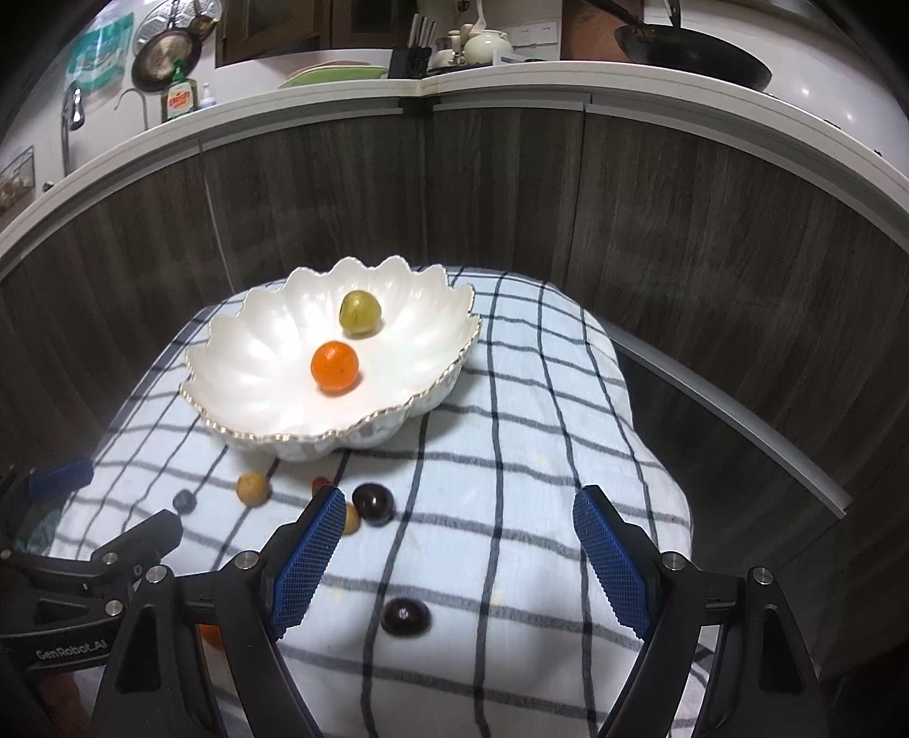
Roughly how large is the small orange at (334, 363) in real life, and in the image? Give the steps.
Actual size: about 4.6 cm
Endpoints: (334, 341), (334, 393)
Size in pixels = 393 - 341 = 52 px
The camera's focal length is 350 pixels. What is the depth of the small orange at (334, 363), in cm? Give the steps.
Distance = focal length * actual size / size in pixels = 350 * 4.6 / 52 = 31.0 cm
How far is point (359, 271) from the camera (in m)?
0.397
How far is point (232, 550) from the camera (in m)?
0.192
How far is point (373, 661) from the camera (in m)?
0.149
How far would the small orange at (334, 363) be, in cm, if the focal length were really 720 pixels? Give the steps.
Distance = focal length * actual size / size in pixels = 720 * 4.6 / 52 = 63.7 cm
